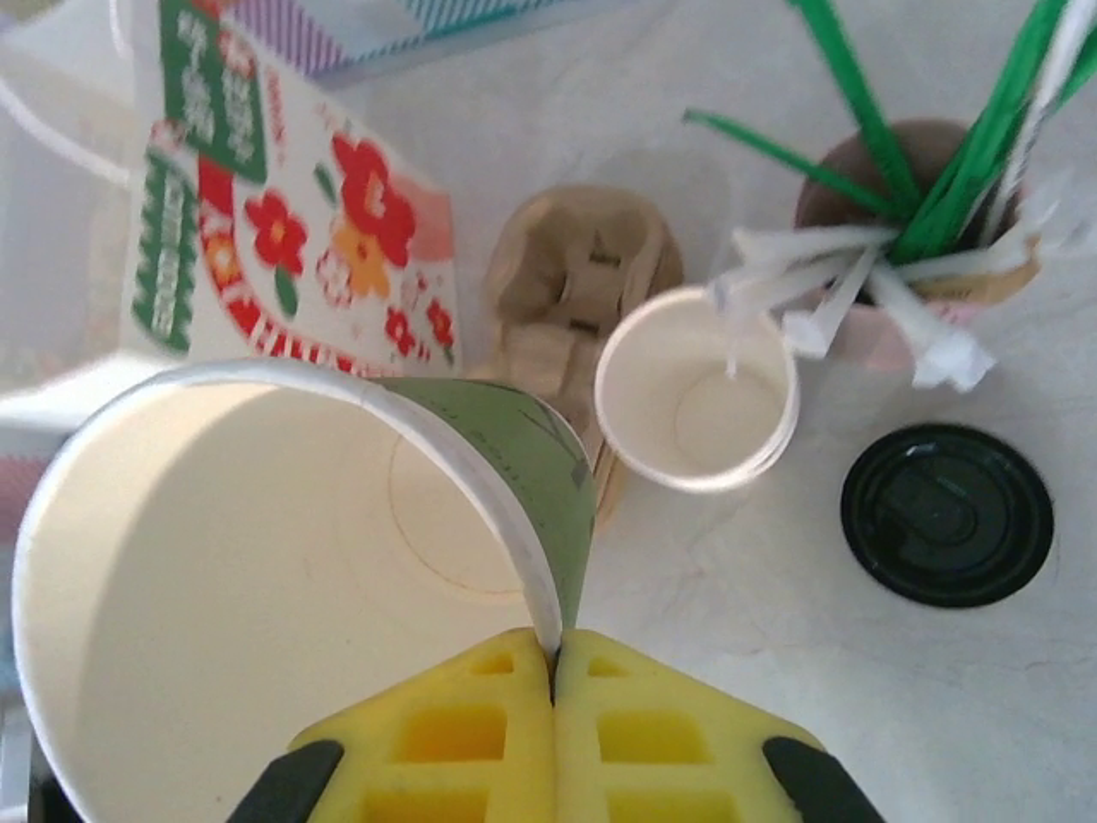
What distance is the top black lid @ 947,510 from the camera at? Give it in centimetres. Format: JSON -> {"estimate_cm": 33.9}
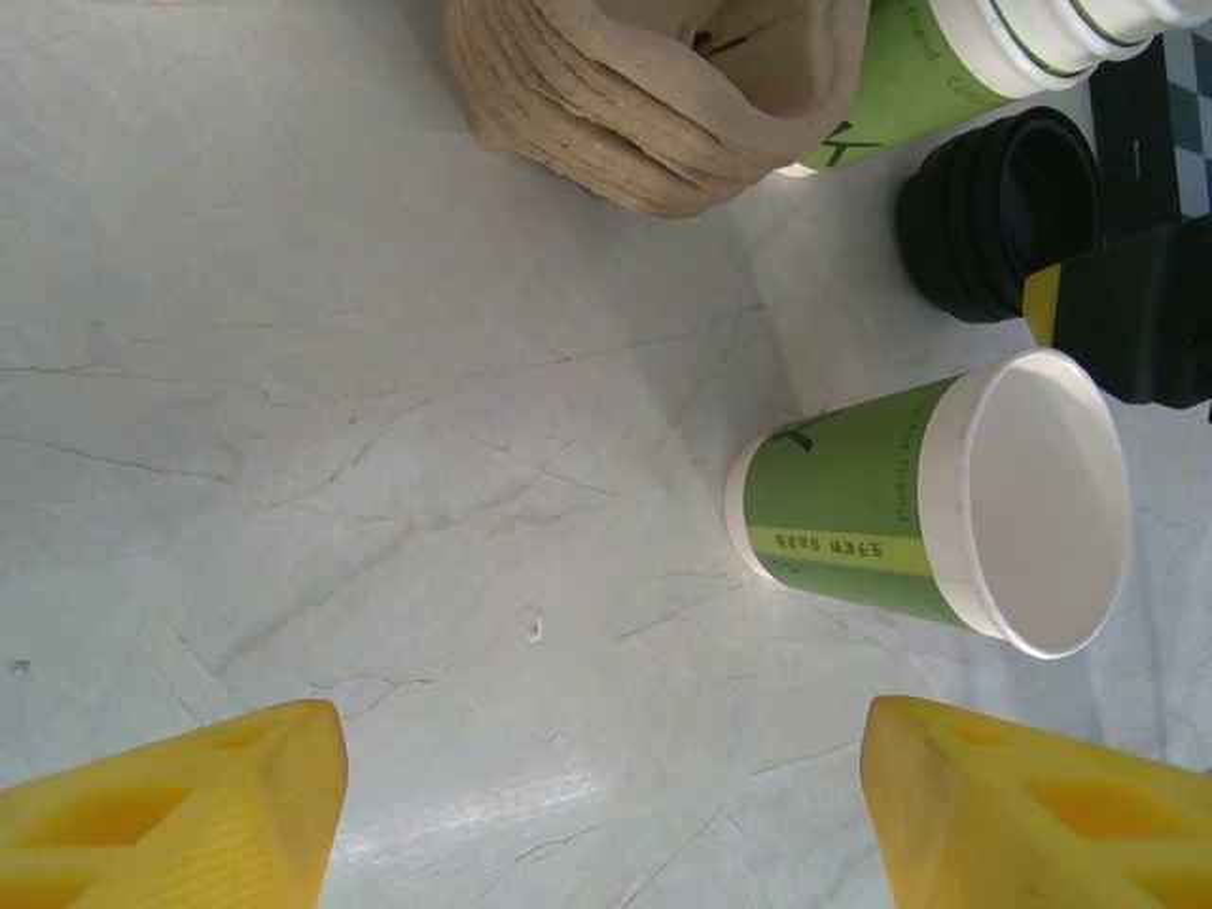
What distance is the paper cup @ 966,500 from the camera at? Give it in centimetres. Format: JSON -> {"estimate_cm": 19.0}
